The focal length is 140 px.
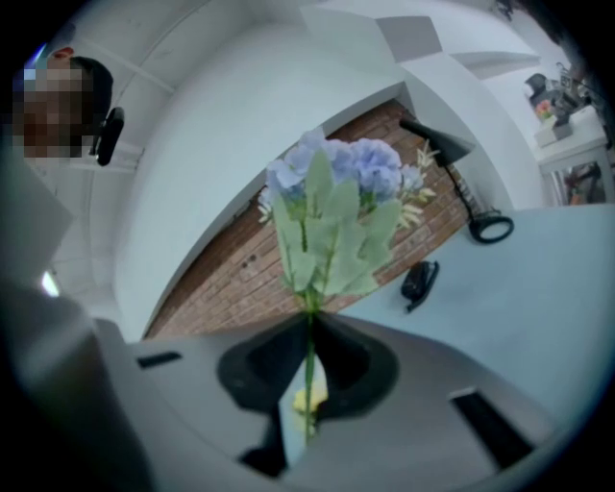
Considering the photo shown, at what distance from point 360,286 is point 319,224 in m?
0.06

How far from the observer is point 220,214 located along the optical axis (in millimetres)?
579

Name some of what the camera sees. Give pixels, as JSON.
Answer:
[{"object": "stem", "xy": [309, 337]}, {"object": "blooms", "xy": [338, 157]}]

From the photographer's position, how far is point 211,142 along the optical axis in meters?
0.56

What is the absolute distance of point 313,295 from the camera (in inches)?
4.24

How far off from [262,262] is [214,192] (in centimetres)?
40.2

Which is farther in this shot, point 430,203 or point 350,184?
point 430,203

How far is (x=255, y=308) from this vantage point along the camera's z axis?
0.72 meters

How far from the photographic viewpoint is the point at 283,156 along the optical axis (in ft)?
1.65

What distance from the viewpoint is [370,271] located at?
4.05 inches

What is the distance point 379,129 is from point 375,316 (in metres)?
0.77

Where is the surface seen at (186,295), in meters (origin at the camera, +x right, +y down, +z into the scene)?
(-0.955, 0.422, 0.867)

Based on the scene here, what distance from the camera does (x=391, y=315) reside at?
0.38m

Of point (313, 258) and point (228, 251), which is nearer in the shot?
point (313, 258)

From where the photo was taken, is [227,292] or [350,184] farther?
[227,292]

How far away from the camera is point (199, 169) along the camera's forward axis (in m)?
0.59

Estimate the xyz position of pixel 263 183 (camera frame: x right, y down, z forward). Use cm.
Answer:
(-20.8, -25.2, 58.9)

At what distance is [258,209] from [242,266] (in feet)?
1.02
